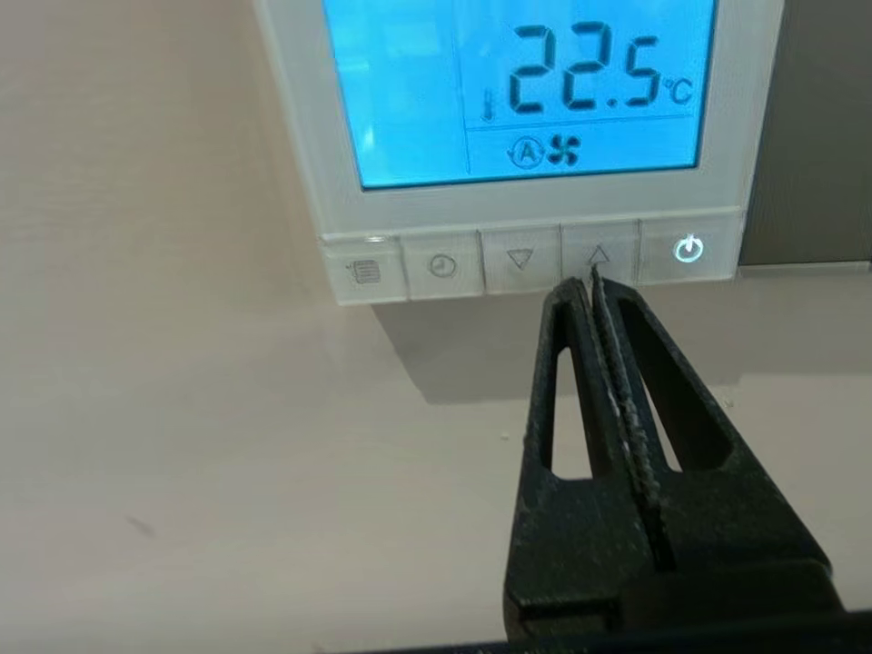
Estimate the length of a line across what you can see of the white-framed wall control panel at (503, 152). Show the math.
True size ~ 8.4 cm
Endpoints: (297, 152), (756, 152)
Apparent size = 756 - 297 = 459 px
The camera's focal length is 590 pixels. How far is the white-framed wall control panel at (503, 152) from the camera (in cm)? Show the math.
Distance = focal length * true size / apparent size = 590 * 8.4 / 459 = 10.8 cm
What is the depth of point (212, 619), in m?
0.21
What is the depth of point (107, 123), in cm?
11.9
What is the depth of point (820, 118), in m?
0.11
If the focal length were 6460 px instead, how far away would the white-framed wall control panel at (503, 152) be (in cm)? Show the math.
Distance = focal length * true size / apparent size = 6460 * 8.4 / 459 = 118.2 cm
